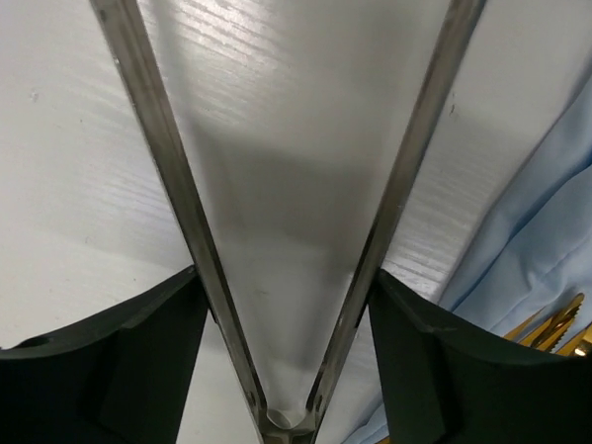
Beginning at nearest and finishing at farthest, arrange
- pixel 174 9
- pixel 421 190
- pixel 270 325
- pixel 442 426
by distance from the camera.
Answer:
pixel 442 426 < pixel 174 9 < pixel 421 190 < pixel 270 325

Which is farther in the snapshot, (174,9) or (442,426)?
(174,9)

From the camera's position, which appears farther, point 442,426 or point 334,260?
point 334,260

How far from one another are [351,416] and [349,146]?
12.9cm

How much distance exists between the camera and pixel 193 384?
176mm

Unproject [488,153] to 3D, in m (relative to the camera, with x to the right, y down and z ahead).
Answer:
(0.063, -0.022, 0.125)

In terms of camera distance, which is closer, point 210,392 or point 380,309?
point 380,309

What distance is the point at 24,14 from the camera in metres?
0.114

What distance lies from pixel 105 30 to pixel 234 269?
8.8 cm

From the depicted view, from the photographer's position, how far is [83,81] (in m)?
0.121

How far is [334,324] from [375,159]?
0.070m

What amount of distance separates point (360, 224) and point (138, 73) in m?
0.086

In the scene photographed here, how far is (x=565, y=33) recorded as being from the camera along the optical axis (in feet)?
0.358

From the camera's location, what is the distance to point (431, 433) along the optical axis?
0.244ft

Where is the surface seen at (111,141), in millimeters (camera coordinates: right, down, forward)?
(-61, -26, 129)

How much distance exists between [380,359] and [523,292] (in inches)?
2.26

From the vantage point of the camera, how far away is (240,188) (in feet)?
0.440

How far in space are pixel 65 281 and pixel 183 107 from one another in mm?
88

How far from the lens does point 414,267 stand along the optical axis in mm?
145

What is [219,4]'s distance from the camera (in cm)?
11.0

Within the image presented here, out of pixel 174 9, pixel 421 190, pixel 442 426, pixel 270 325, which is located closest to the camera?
pixel 442 426

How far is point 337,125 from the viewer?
12.4 cm

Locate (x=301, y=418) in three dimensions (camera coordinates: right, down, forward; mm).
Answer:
(3, 95, 183)
